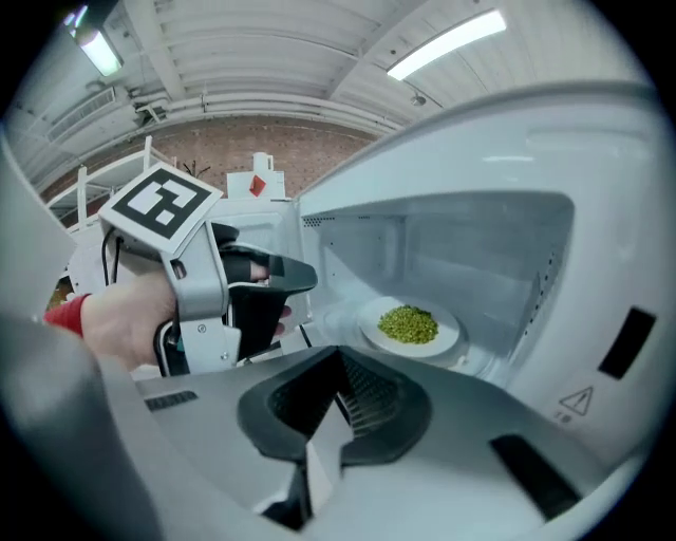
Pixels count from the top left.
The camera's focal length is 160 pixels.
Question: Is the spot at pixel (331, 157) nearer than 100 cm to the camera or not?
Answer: No

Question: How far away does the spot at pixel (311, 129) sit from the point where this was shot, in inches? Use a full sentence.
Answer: Along the camera's viewing axis, the spot at pixel (311, 129) is 67.0 in out.

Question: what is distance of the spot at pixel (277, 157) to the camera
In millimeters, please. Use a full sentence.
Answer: The spot at pixel (277, 157) appears at a camera distance of 1644 mm.

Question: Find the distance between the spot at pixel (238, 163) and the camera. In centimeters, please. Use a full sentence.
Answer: In this image, the depth of the spot at pixel (238, 163) is roughly 148.1 cm.

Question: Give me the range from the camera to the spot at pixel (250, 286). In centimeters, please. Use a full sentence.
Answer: The spot at pixel (250, 286) lies at roughly 10.9 cm from the camera.

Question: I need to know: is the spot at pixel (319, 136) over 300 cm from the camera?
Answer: No

